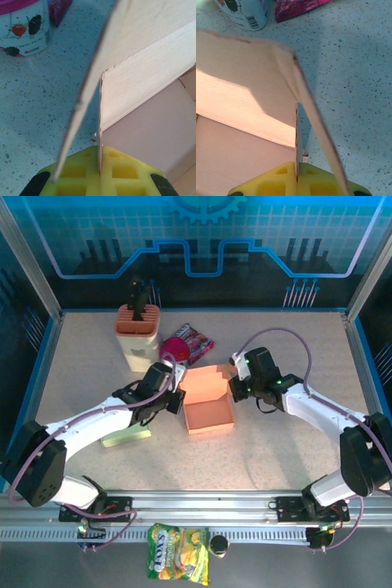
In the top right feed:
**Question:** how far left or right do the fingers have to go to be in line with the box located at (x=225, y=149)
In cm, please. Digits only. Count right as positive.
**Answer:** -8.5

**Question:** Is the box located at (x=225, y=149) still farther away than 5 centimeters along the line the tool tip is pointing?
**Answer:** yep

